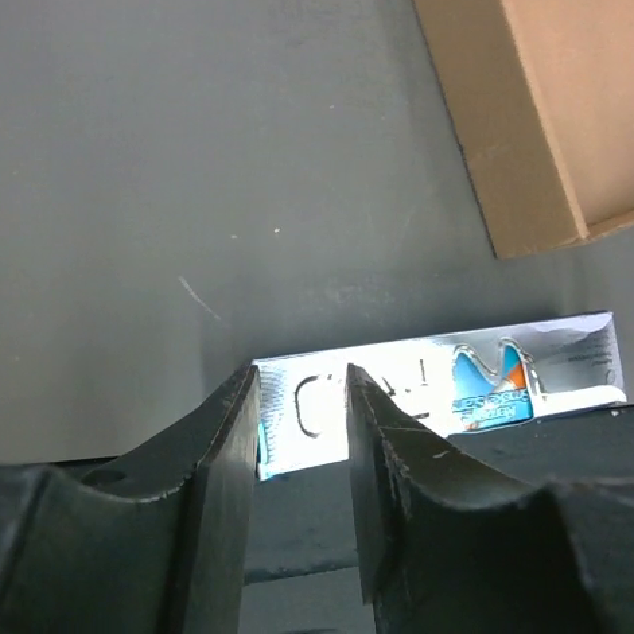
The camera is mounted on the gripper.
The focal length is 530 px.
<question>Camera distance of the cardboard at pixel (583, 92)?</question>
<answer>30.8 cm.</answer>
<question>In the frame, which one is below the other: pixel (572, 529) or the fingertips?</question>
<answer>Pixel (572, 529).</answer>
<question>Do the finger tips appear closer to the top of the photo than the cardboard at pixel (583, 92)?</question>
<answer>No.</answer>
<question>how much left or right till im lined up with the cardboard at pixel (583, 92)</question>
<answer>Right: 16.7 cm.</answer>
